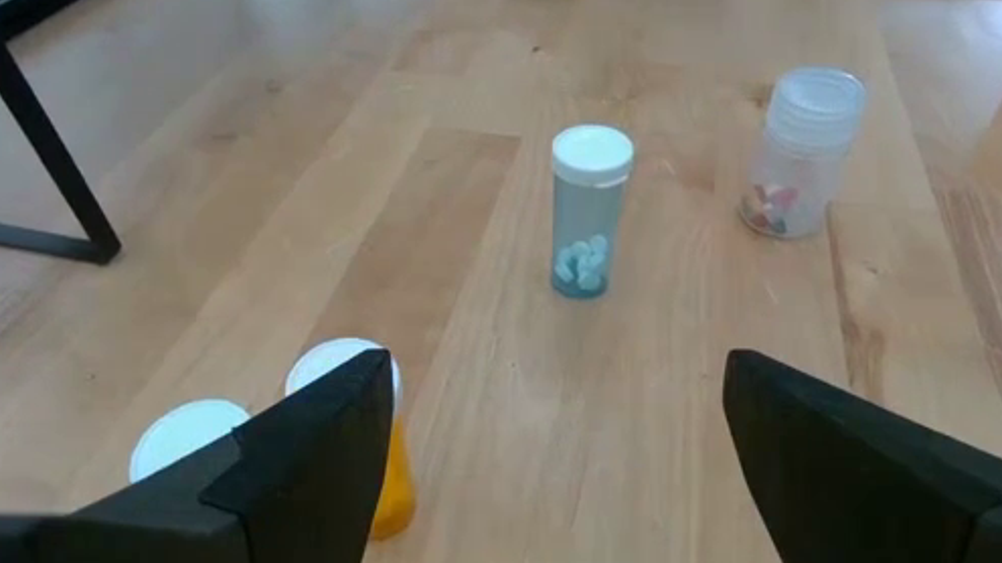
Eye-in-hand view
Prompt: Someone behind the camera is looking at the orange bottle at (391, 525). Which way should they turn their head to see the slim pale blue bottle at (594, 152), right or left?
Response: right

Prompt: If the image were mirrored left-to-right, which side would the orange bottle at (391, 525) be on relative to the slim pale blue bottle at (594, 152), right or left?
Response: right

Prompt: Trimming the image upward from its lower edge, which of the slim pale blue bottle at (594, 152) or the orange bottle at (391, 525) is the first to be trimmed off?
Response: the orange bottle

